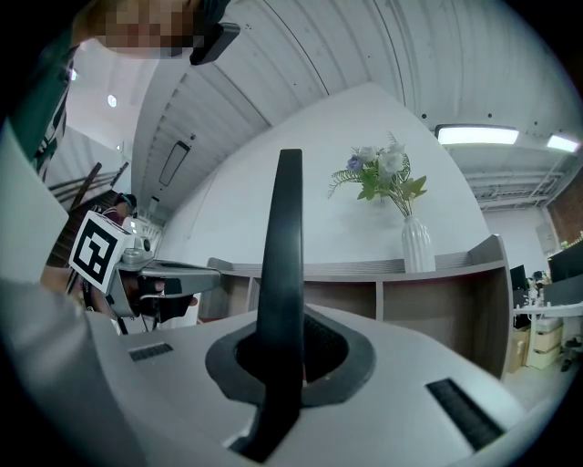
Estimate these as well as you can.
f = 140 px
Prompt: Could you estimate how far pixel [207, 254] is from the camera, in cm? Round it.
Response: It's 89cm away.

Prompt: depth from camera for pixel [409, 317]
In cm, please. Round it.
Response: Approximately 24cm.

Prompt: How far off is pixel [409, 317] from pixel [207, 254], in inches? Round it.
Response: It's about 44in.

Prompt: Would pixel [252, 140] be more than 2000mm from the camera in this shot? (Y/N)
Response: N.

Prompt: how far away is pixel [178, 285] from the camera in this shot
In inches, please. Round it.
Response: I'd estimate 5in.

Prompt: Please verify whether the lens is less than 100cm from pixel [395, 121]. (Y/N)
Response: Y.

